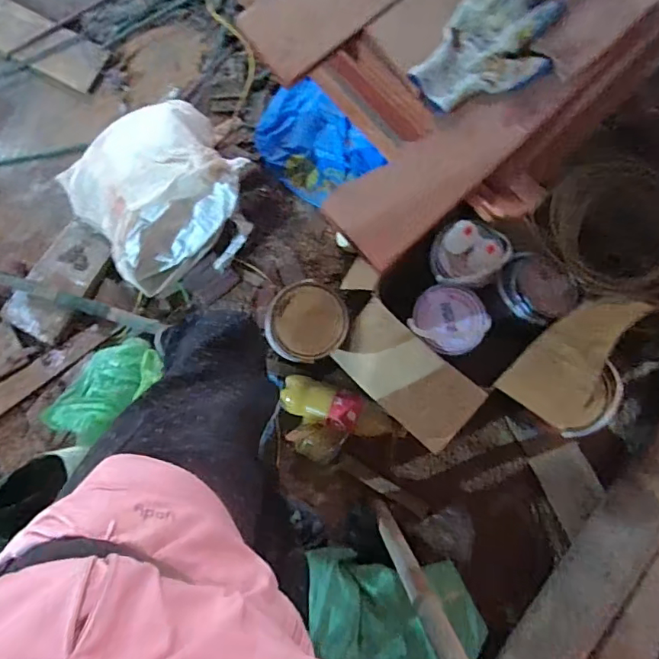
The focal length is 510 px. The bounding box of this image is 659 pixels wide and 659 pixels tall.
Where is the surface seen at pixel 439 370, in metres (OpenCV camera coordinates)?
(0.244, 0.089, 1.131)

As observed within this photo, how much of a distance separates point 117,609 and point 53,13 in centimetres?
161.0

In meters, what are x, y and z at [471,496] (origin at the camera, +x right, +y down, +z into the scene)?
(0.349, 0.409, 1.264)

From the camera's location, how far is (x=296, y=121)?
132.4 centimetres

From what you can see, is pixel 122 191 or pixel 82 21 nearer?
pixel 122 191

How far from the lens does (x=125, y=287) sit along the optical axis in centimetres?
130.8

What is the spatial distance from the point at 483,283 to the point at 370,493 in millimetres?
567

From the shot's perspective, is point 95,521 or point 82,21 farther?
point 82,21

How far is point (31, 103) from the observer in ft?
4.50

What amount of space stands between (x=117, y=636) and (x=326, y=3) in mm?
699

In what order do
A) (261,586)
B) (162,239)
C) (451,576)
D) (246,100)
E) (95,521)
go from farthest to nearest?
(246,100) > (162,239) > (451,576) > (261,586) > (95,521)

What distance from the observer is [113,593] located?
0.956 ft

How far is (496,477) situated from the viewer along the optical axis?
4.120 ft

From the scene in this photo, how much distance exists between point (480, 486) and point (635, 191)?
77.6cm

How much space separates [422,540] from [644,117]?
3.510 feet

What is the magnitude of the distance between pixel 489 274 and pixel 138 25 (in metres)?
1.19

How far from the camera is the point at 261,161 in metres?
1.36

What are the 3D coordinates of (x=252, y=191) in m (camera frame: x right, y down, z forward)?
(-0.212, -0.381, 1.389)

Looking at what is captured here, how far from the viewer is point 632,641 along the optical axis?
106.7cm

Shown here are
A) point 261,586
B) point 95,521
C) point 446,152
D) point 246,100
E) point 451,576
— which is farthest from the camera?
point 246,100

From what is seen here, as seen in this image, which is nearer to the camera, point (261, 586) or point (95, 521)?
point (95, 521)

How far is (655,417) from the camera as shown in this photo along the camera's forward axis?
1.22 meters

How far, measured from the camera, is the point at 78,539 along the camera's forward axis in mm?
366
